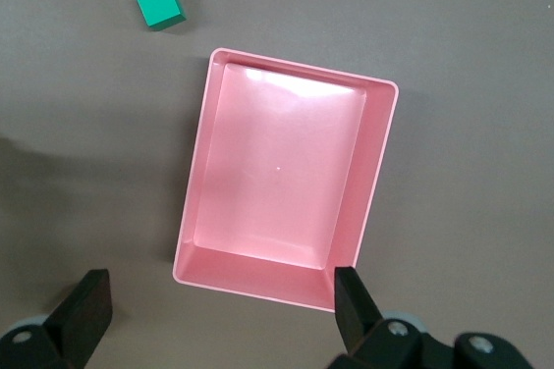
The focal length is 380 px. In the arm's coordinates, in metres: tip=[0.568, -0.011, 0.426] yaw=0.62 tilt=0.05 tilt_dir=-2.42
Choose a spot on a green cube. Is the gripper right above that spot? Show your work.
Green cube: pixel (161, 8)
Going straight down, the gripper lands at: (251, 140)
Offset right in the picture: about -0.118 m
Offset up in the picture: about 0.190 m
Picture right, in the arm's axes = (cos(yaw), sin(yaw)) = (cos(0.62), sin(0.62)) = (0.814, 0.581)
Picture up, in the arm's axes = (-sin(yaw), cos(yaw)) = (-0.581, 0.814)
Move = offset right * picture right + offset up * picture up = -0.118 * (0.814, 0.581) + 0.190 * (-0.581, 0.814) = (-0.206, 0.086) m
New position = tip + move = (0.568, -0.011) + (-0.206, 0.086) = (0.362, 0.075) m
Distance to move = sqrt((-0.206)^2 + 0.086^2) = 0.223 m
Lined up (within 0.02 m)? 0.223 >= 0.02, so no
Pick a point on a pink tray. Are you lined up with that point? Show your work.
Pink tray: pixel (292, 133)
Going straight down, the gripper lands at: (251, 140)
Offset right in the picture: about 0.063 m
Offset up in the picture: about 0.009 m
Picture right, in the arm's axes = (cos(yaw), sin(yaw)) = (cos(0.62), sin(0.62)) = (0.814, 0.581)
Picture up, in the arm's axes = (-sin(yaw), cos(yaw)) = (-0.581, 0.814)
Move = offset right * picture right + offset up * picture up = 0.063 * (0.814, 0.581) + 0.009 * (-0.581, 0.814) = (0.046, 0.044) m
New position = tip + move = (0.568, -0.011) + (0.046, 0.044) = (0.614, 0.033) m
Distance to move = sqrt(0.046^2 + 0.044^2) = 0.064 m
Lined up (within 0.02 m)? 0.064 >= 0.02, so no
